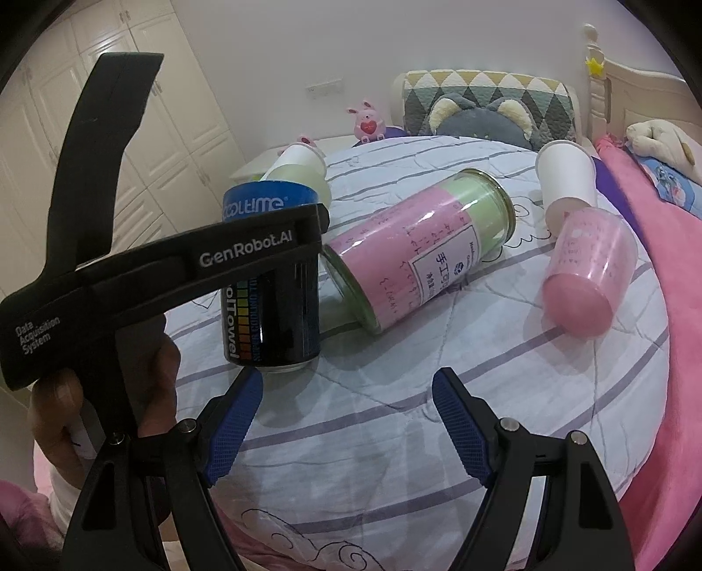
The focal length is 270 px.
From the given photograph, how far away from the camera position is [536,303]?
15.3cm

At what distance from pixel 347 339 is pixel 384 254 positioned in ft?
0.221

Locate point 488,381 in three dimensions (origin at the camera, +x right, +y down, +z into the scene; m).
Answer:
(0.081, 0.045, 0.134)

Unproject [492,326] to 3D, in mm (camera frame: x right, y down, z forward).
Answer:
(93, 16, 155)

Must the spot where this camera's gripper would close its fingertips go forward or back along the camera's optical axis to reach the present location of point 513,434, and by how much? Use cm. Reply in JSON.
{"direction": "back", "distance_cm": 6.5}

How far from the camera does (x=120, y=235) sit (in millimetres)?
1204

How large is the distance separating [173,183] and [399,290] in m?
1.904

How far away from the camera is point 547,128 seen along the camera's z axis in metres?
0.569

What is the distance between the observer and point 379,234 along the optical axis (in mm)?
149

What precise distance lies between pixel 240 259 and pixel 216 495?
0.158 meters

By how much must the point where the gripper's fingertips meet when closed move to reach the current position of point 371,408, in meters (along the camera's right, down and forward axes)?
(0.013, 0.025, 0.017)

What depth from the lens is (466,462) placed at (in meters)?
0.075

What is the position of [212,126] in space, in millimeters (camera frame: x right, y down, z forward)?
(-976, -1273, 1487)

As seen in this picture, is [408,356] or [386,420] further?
[408,356]

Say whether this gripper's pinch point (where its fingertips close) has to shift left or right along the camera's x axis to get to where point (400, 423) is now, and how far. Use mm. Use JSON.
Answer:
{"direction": "right", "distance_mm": 28}

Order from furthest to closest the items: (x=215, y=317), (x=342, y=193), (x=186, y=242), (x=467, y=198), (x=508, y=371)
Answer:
(x=342, y=193) → (x=215, y=317) → (x=467, y=198) → (x=508, y=371) → (x=186, y=242)

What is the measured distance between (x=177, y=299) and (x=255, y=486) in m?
0.131

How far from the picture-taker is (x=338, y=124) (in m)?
1.265

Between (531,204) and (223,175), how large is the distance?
2050 mm

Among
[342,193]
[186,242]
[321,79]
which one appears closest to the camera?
[186,242]

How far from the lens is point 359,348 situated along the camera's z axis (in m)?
0.176

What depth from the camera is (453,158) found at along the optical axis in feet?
1.030

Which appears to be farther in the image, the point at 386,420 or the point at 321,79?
the point at 321,79

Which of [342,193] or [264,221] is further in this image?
[342,193]

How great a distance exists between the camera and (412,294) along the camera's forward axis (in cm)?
15.3

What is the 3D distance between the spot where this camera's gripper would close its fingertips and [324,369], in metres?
0.047

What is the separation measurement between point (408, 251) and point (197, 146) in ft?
6.574
